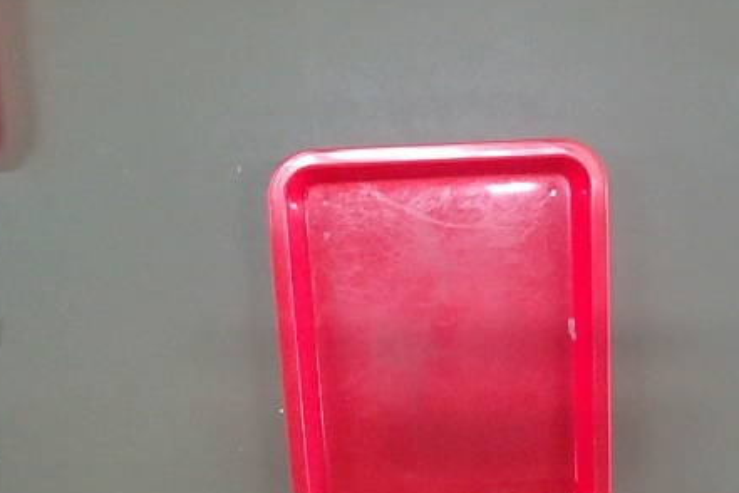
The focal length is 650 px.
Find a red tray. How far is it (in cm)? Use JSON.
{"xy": [444, 270], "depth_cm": 54.5}
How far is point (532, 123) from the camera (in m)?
0.529
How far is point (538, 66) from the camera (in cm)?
52.2
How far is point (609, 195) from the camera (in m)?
0.537
